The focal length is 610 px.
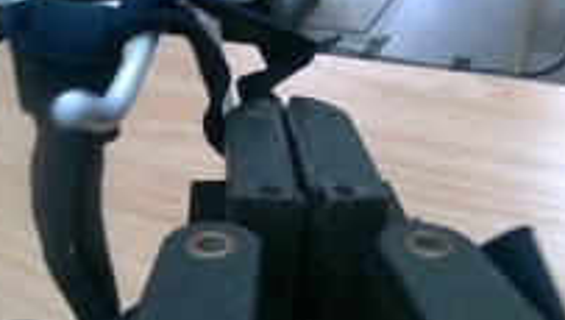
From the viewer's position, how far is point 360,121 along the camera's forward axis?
41.6cm

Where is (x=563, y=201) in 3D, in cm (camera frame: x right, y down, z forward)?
(15.1, 2.2, 34.1)

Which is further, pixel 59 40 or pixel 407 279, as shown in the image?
pixel 59 40

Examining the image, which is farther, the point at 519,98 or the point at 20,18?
the point at 519,98

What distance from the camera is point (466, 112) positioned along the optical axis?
0.410 m

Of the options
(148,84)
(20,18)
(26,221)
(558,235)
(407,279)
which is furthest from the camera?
(148,84)

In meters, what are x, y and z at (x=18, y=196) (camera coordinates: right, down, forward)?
(-0.175, 0.024, 0.389)

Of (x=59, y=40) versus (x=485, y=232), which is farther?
(x=485, y=232)

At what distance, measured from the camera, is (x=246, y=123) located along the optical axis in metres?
0.106

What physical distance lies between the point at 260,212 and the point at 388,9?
1957 mm

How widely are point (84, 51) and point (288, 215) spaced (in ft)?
0.169

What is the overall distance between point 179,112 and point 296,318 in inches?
14.52

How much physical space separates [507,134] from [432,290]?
0.348 m

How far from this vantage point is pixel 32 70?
0.353ft

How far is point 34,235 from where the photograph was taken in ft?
1.180

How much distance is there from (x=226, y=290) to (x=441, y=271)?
2.4 cm

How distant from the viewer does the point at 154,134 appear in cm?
42.7

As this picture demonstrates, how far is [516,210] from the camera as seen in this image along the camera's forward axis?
0.339 metres

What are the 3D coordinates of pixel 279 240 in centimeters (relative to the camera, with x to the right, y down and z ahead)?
(-0.1, 1.1, 8.4)

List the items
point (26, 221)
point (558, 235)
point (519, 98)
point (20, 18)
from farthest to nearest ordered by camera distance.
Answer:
point (519, 98)
point (26, 221)
point (558, 235)
point (20, 18)

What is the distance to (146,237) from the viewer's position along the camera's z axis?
1.143ft

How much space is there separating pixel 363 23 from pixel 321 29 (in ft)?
0.430

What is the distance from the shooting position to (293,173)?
91 mm
